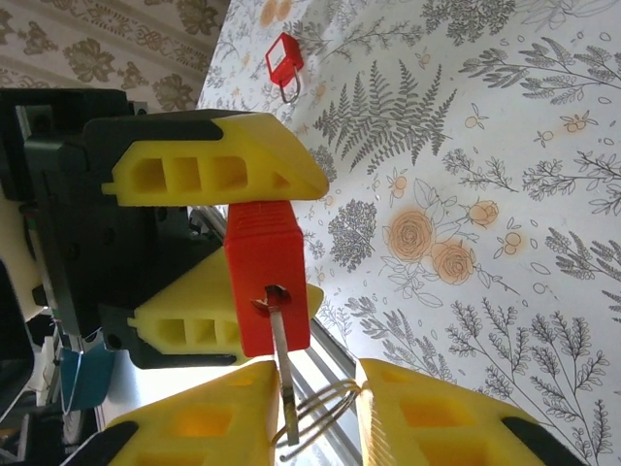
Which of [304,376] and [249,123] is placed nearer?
[249,123]

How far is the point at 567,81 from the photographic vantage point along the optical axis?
0.219 metres

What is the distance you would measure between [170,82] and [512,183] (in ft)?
2.089

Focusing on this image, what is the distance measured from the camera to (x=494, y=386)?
226 mm

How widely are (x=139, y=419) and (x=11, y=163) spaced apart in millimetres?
100

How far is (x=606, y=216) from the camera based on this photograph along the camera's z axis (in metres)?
0.196

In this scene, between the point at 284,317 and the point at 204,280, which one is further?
the point at 204,280

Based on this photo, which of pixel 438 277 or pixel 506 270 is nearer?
pixel 506 270

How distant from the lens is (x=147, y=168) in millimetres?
114

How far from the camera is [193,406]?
0.071 meters

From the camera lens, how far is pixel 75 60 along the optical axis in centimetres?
59.3

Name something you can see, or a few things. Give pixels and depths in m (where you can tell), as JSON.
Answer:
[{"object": "wire key ring", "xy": [328, 416]}, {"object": "thin silver key", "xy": [284, 359], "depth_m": 0.089}]

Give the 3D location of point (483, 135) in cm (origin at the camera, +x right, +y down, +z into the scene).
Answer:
(11.5, -6.5, 25.3)

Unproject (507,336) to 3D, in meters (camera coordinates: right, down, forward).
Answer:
(0.116, 0.062, 0.224)

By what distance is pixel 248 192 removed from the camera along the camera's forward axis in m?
0.116

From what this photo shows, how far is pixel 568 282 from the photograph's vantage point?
205 mm

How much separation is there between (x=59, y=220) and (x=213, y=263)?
0.059m

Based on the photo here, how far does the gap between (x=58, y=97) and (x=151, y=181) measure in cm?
4.6
